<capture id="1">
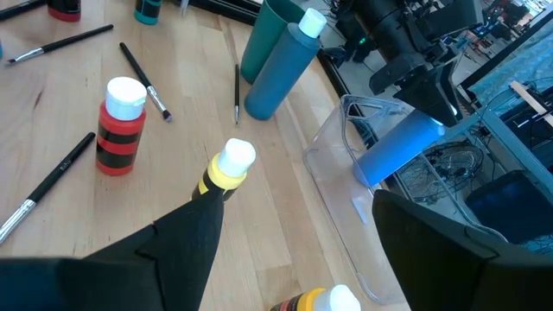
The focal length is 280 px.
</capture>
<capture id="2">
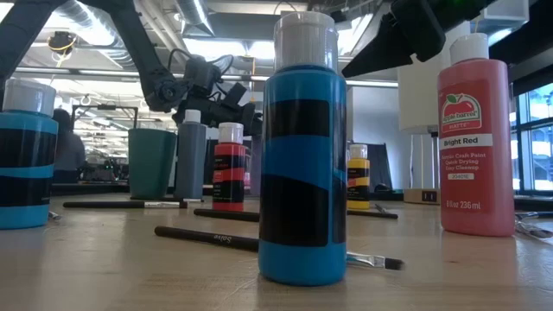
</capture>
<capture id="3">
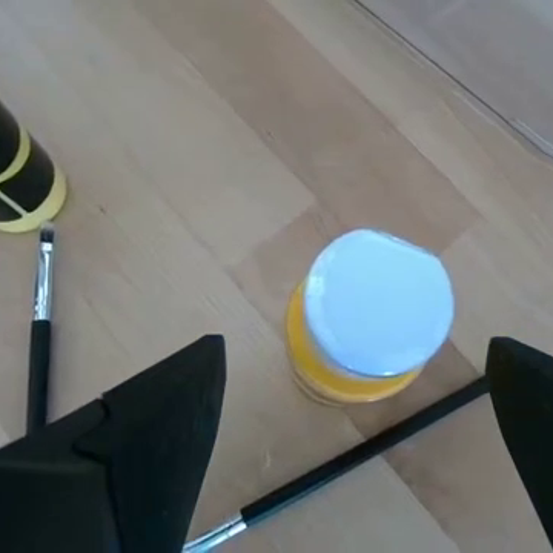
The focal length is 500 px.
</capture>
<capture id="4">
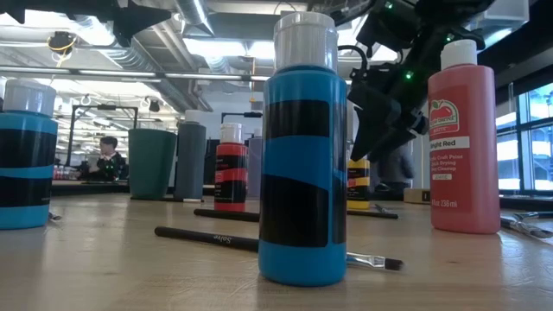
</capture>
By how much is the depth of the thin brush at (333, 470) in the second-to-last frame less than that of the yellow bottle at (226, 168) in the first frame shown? 6.5 cm.
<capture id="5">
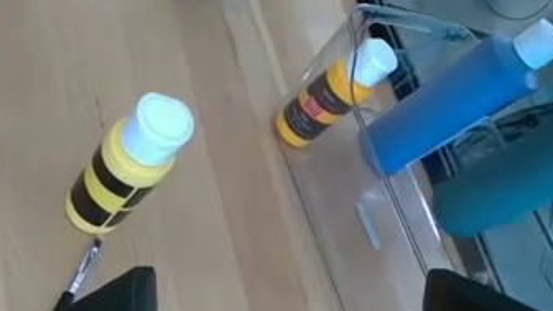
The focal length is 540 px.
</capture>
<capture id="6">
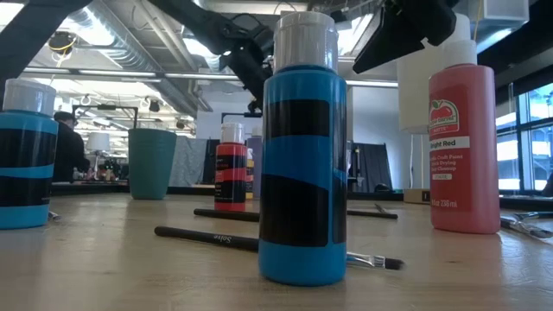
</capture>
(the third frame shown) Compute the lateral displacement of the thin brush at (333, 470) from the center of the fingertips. Left by 0.5 cm.
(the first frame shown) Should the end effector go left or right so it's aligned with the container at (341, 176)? Right.
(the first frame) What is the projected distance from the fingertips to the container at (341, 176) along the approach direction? 30.3 cm.
